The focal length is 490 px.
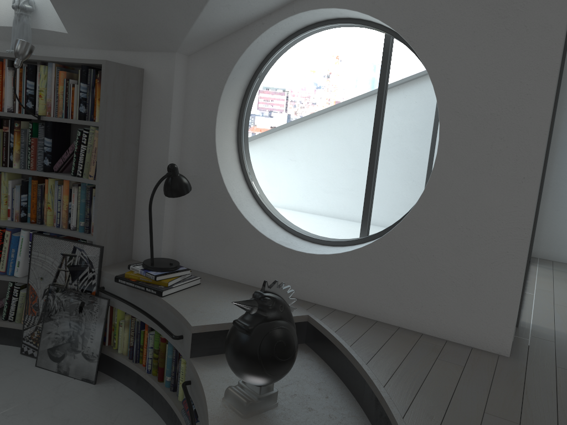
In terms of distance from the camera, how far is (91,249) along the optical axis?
323 cm

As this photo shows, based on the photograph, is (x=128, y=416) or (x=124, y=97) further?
(x=124, y=97)

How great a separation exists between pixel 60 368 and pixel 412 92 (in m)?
38.3

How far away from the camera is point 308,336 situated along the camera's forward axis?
2824 mm

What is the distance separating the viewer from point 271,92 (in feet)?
111

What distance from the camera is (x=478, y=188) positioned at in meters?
2.54

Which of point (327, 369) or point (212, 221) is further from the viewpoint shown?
point (212, 221)

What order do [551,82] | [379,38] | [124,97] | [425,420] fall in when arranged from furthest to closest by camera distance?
[379,38] > [124,97] > [551,82] > [425,420]

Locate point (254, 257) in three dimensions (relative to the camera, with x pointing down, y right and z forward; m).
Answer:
(0.39, -0.19, 3.23)

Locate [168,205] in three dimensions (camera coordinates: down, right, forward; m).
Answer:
(0.05, -0.80, 3.42)

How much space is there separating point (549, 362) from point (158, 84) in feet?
9.40

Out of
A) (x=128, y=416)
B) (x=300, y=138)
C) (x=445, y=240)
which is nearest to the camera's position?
(x=445, y=240)

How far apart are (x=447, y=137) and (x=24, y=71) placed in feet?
9.08

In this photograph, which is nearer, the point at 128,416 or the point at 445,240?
the point at 445,240

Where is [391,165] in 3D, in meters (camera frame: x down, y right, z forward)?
(-2.62, 8.64, 39.38)

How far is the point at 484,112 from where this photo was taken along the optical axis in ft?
8.21

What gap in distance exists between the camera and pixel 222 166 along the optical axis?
11.0 feet

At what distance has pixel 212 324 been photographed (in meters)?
2.56

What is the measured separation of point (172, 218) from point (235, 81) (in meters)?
1.06

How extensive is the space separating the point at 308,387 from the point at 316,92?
1296 inches

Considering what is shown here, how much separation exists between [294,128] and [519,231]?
70.1 ft

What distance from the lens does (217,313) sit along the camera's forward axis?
2.71 meters

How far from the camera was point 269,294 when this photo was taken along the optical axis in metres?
2.11
